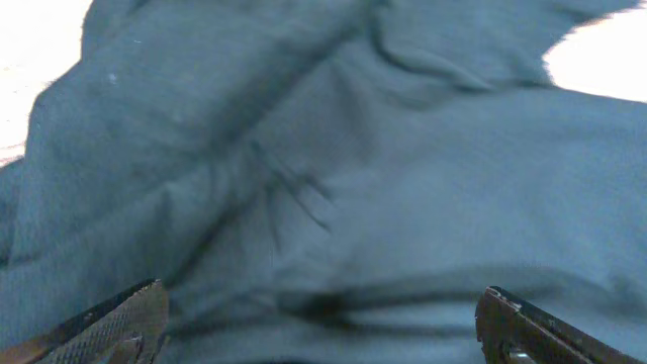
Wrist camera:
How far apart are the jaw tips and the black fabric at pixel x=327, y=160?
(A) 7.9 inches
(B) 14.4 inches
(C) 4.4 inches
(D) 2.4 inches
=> (C) 4.4 inches
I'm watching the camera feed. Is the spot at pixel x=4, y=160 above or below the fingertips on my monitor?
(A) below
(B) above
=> (B) above
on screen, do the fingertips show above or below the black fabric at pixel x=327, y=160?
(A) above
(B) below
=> (B) below
